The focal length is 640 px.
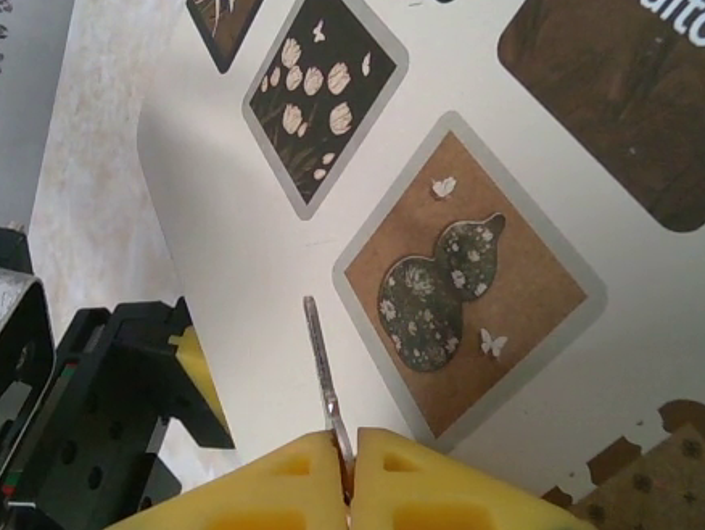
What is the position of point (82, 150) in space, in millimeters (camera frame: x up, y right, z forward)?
(89, -211, 484)

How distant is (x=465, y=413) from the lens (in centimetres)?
9.0

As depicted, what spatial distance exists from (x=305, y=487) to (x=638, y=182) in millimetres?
52

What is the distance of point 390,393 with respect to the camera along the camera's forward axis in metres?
0.101

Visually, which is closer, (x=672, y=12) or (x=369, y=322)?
(x=672, y=12)

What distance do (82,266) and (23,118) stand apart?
24.5cm

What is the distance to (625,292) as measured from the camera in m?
0.073

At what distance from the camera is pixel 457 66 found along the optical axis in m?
0.094

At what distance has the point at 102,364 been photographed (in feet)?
0.633

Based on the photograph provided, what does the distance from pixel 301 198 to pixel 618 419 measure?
0.069m

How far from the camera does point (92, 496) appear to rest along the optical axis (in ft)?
0.604

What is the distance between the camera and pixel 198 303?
15.2cm

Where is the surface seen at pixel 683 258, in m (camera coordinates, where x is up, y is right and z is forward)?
(0.001, 0.036, 0.069)

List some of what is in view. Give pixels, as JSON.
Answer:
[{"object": "key", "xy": [324, 366]}]

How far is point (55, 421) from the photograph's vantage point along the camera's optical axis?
180mm

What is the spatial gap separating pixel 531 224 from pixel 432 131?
23 mm

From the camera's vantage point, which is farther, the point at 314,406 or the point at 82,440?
the point at 82,440

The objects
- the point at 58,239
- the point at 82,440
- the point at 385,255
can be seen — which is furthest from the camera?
the point at 58,239
